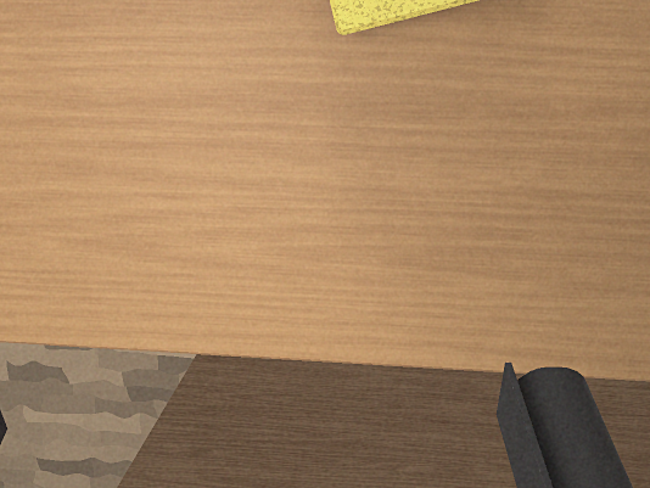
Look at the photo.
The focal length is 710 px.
Operator: What's the distance to the spot at (56, 430) from the camera position?
A: 1377mm
B: 676mm
C: 332mm
Robot: A
Operator: Let me know the depth of the spot at (646, 11).
A: 507mm
B: 877mm
C: 1517mm
D: 293mm
Robot: D
Operator: What is the Euclidean distance between the spot at (646, 11) and the spot at (140, 85)?
A: 338mm
B: 223mm
C: 97mm
D: 147mm
Robot: B
Operator: Work out how far the spot at (140, 85) is from the camera's viewpoint.
A: 324mm
B: 166mm
Robot: A
Operator: Estimate the true distance between the spot at (388, 296) and the spot at (156, 73).
A: 69mm
B: 31mm
C: 150mm
Robot: C
